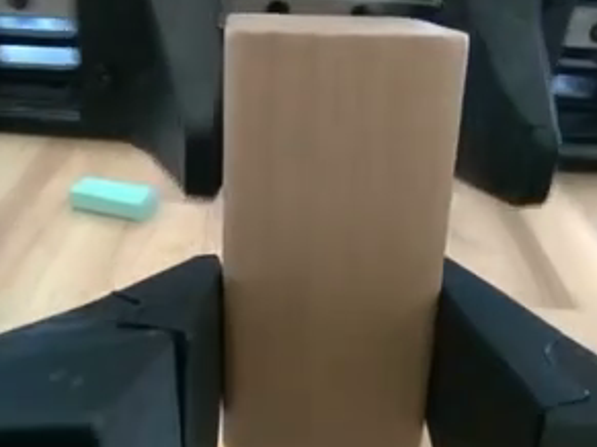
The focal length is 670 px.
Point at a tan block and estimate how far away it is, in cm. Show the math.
Position in the image: (343, 85)
Edge pixels: (224, 234), (443, 241)
Apparent size = √((443 - 224)² + (241 - 234)²) = 219 px
Physical size ≈ 2.9 cm
Distance = focal length · physical size / apparent size = 670 · 2.9 / 219 = 8.9 cm
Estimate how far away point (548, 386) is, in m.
0.06
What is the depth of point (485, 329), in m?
0.08
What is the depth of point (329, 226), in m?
0.09
